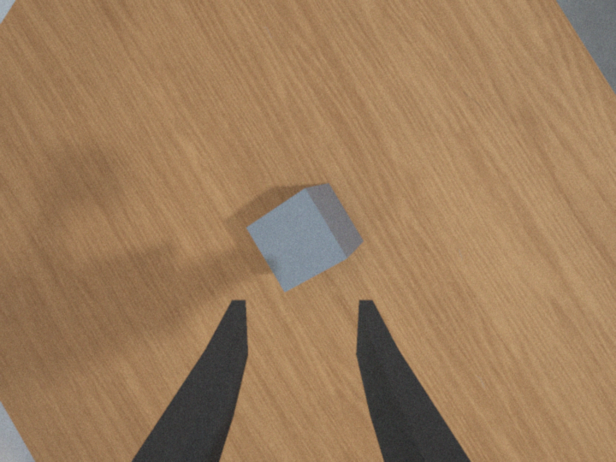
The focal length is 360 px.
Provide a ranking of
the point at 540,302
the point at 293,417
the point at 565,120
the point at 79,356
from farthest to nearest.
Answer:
the point at 79,356
the point at 293,417
the point at 540,302
the point at 565,120

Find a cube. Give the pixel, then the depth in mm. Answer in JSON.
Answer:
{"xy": [305, 235], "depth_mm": 218}

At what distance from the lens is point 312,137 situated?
0.835 feet

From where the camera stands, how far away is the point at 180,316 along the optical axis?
0.33 metres

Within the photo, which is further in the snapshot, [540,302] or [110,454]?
[110,454]

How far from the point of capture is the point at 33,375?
421 mm

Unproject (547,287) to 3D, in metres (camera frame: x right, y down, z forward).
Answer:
(0.146, 0.034, 0.221)

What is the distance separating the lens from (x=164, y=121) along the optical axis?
0.966 ft

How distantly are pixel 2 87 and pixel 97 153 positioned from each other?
0.13 meters

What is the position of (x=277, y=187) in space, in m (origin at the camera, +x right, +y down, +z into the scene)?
(-0.023, -0.032, 0.271)

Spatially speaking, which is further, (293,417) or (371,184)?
(293,417)

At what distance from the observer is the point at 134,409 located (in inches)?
14.63

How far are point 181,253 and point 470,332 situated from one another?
234mm

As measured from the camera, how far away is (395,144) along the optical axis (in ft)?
0.78

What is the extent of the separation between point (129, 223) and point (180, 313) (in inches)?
3.69

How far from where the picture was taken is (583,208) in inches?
8.16

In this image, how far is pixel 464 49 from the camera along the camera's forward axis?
21.3cm

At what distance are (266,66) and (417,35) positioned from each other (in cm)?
10.2
